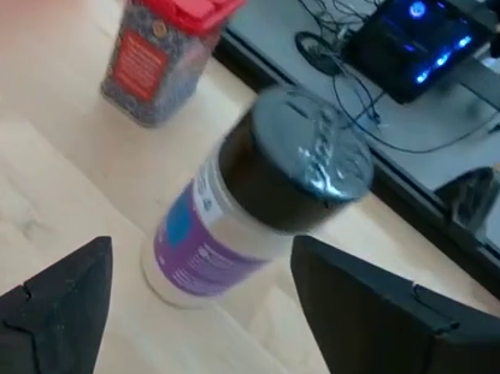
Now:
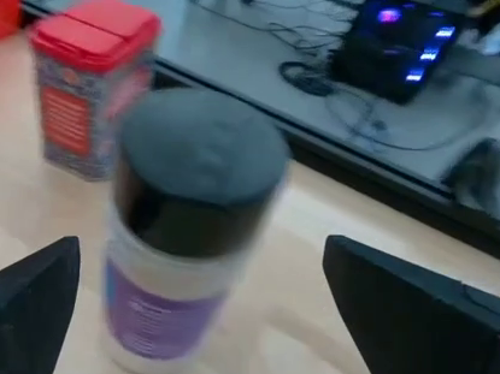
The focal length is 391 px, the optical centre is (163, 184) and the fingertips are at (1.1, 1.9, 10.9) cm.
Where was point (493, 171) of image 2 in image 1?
[490, 200]
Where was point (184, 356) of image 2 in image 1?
[212, 297]
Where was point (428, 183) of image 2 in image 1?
[429, 195]
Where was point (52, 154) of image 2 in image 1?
[112, 93]
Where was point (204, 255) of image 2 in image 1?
[276, 227]
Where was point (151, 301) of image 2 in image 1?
[215, 247]
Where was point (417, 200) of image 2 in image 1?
[416, 207]
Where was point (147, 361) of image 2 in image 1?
[182, 294]
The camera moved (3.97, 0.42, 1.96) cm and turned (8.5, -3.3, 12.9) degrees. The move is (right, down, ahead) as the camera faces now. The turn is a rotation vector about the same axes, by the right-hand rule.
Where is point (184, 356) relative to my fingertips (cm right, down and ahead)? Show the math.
Match in image 1: (212, 297)
Lens distortion: small
Without the rotation = (212, 297) rotated by (-8.5, 3.3, -12.9) degrees = (271, 347)
Disparity in x = 271 - 184 = 87 px
Pixels from centre = 271 - 163 = 108 px
Depth = (focal length × move right - pixels from centre × move ahead) / disparity = (391 × 3.97 - 108 × 1.96) / 87 = (1552.27 - 211.68) / 87 = 1340.59 / 87 = 15.4 cm
Right of the camera = (x - centre x) × depth / focal length = (184 - 163) × 15.4 / 391 = 0.8 cm
Down from the camera = (y - centre y) × depth / focal length = (356 - 184) × 15.4 / 391 = 6.8 cm
Offset = (right, down, depth) - fingertips = (0.8, 6.8, 15.4) - (1.1, 1.9, 10.9) = (-0.3, 4.9, 4.5) cm
If I closed now, would that point be between the fingertips? no
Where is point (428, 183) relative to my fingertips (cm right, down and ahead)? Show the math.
Match in image 1: (429, 195)
Lens distortion: small
Without the rotation = (429, 195) rotated by (-8.5, 3.3, -12.9) degrees = (466, 189)
Disparity in x = 466 - 428 = 38 px
Pixels from centre = 466 - 163 = 303 px
Depth = (focal length × move right - pixels from centre × move ahead) / disparity = (391 × 3.97 - 303 × 1.96) / 38 = (1552.27 - 593.88) / 38 = 958.39 / 38 = 25.2 cm
Right of the camera = (x - centre x) × depth / focal length = (428 - 163) × 25.2 / 391 = 17.1 cm
Down from the camera = (y - centre y) × depth / focal length = (183 - 184) × 25.2 / 391 = -0.1 cm
Offset = (right, down, depth) - fingertips = (17.1, -0.1, 25.2) - (1.1, 1.9, 10.9) = (16.0, -2.0, 14.3) cm
If I closed now, would that point be between the fingertips? no
